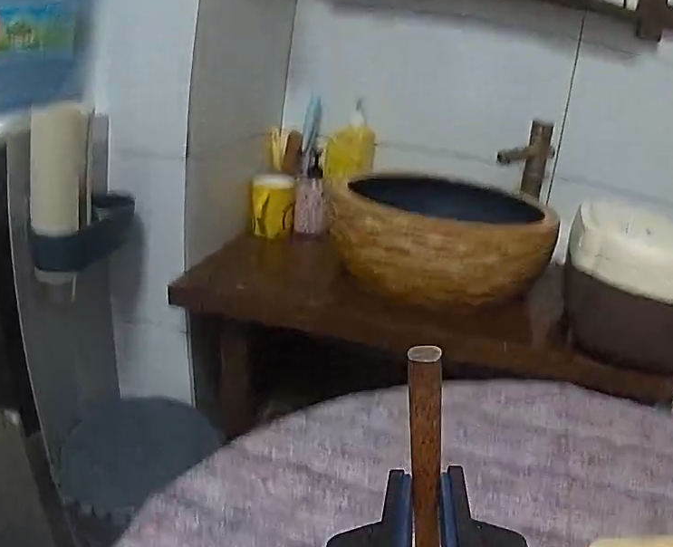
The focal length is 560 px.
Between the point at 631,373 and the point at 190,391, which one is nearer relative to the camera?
the point at 631,373

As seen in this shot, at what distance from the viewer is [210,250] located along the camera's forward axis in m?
0.98

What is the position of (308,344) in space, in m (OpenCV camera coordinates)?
(-0.053, 0.131, 1.031)

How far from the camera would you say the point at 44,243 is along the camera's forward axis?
696mm

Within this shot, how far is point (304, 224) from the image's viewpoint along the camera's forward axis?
1.11m

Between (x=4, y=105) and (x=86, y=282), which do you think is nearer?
(x=4, y=105)

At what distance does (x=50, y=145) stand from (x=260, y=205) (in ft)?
1.59

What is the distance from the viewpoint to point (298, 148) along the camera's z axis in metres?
1.14

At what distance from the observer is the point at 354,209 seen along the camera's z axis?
2.659 ft

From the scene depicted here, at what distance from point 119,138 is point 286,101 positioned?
43.0cm

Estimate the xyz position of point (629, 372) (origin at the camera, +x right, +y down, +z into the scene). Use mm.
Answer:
(407, 132, 688)

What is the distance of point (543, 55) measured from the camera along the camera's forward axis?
1008 mm

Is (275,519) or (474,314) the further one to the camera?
(474,314)

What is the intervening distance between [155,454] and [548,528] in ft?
2.17

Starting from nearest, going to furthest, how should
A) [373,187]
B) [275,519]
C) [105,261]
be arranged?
1. [275,519]
2. [105,261]
3. [373,187]

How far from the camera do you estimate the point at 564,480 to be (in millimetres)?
471

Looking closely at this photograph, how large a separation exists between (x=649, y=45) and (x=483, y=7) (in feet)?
1.14

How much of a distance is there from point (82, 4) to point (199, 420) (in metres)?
0.76

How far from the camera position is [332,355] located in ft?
3.38

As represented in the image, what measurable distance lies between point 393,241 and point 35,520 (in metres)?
0.79

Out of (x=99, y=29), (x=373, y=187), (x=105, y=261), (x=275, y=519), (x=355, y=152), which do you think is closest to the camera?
(x=275, y=519)

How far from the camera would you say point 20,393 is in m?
0.75

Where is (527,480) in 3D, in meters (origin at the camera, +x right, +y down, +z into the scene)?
(0.177, 0.193, 0.473)
